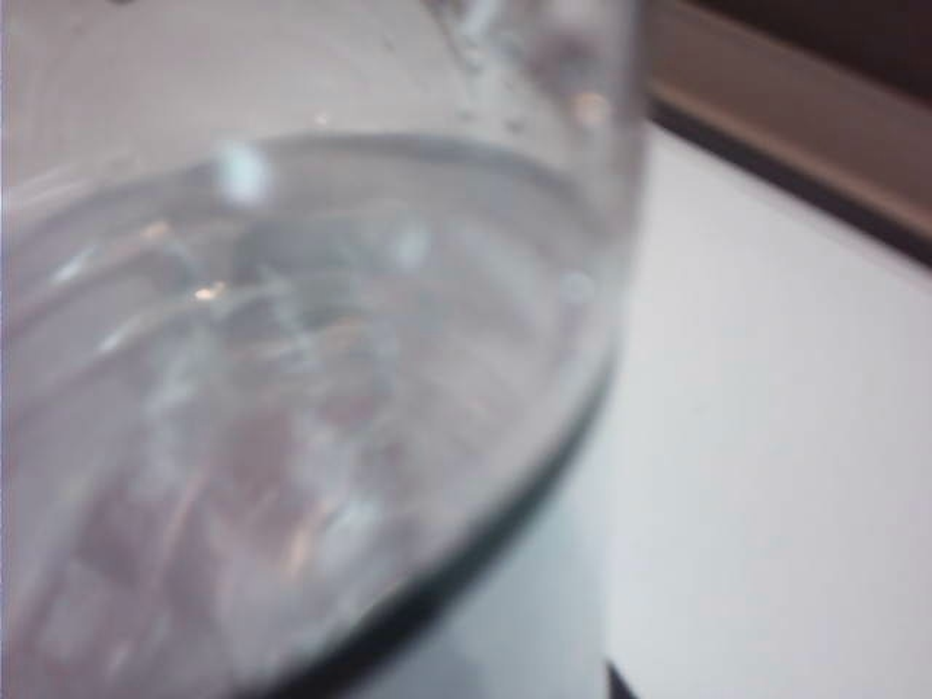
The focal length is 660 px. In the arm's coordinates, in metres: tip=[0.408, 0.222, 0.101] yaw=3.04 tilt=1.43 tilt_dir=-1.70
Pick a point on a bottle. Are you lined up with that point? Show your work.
Bottle: pixel (291, 393)
Where the gripper would land if lowered vertically: below the image
Offset right in the image ≈ -0.040 m
Offset up in the image ≈ 0.114 m
Image right, in the arm's axes = (cos(yaw), sin(yaw)) = (cos(3.04), sin(3.04)) = (-0.995, 0.101)
Image up, in the arm's axes = (-sin(yaw), cos(yaw)) = (-0.101, -0.995)
Move = offset right * image right + offset up * image up = -0.040 * (-0.995, 0.101) + 0.114 * (-0.101, -0.995) = (0.028, -0.117) m
Goal = tip + move = (0.408, 0.222) + (0.028, -0.117) = (0.436, 0.105) m
Distance to move = sqrt(0.028^2 + (-0.117)^2) = 0.120 m
Lined up (within 0.02 m)? 0.120 >= 0.02, so no
